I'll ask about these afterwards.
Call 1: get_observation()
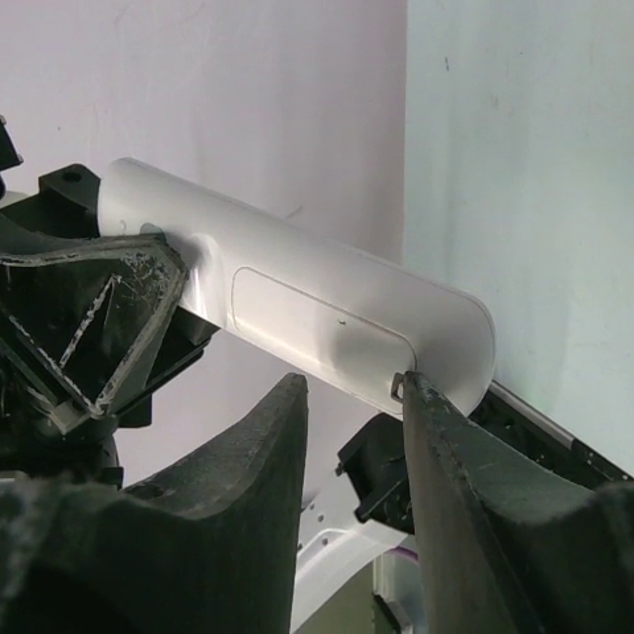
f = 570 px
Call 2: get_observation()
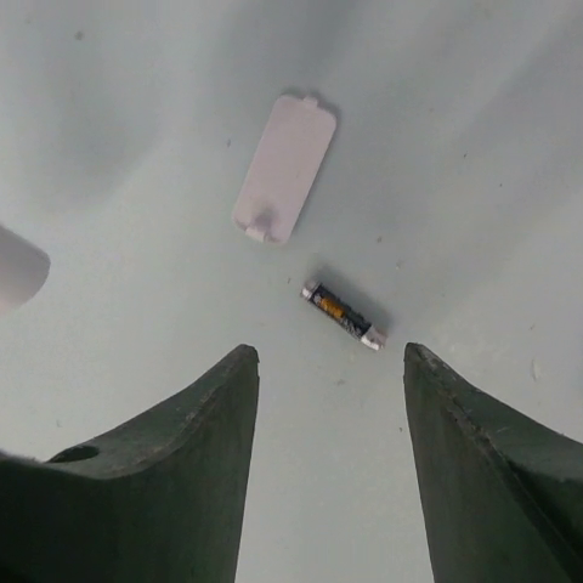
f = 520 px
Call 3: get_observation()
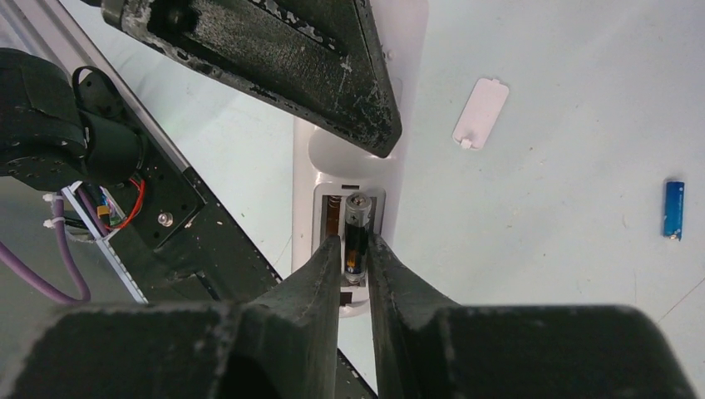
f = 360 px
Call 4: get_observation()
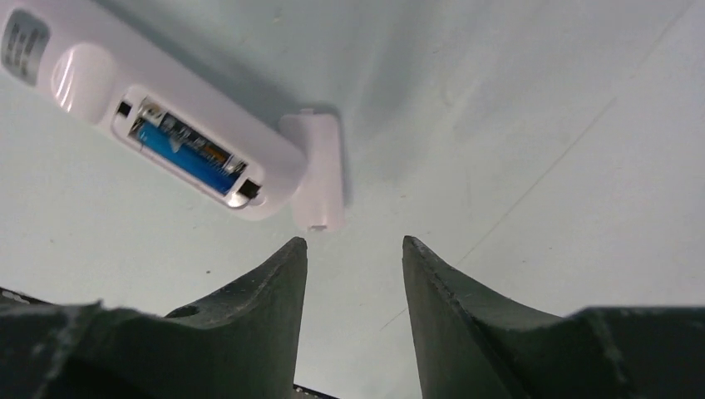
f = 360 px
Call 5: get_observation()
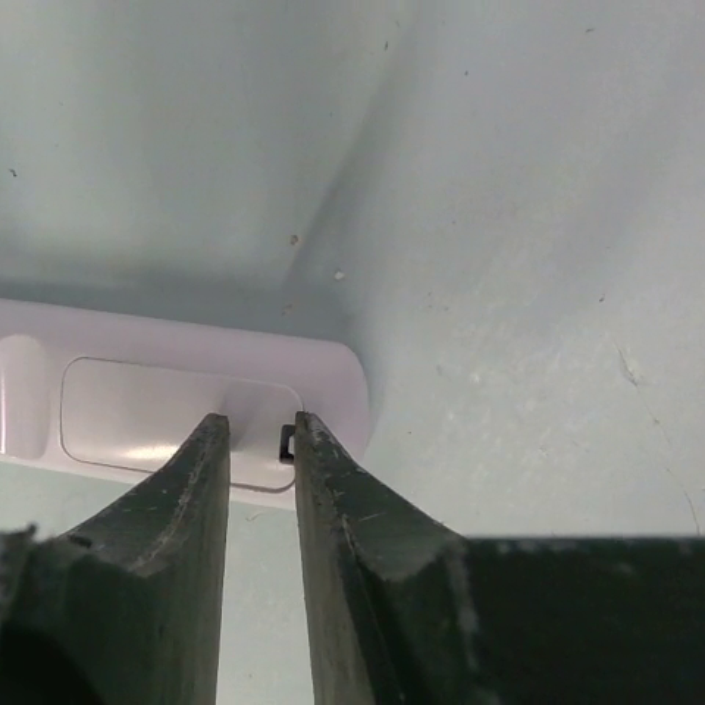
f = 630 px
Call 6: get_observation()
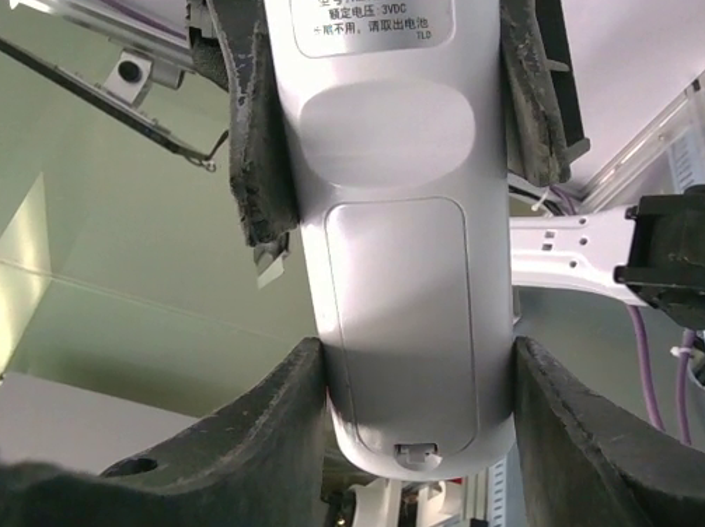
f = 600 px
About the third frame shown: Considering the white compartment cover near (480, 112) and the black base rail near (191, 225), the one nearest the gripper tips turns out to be the white compartment cover.
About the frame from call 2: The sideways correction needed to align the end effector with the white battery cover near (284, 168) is 20 millimetres to the left.
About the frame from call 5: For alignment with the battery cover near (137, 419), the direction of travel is left.
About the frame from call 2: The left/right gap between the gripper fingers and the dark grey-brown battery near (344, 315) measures 6 millimetres to the right.
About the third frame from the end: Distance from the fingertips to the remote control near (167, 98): 92 millimetres.
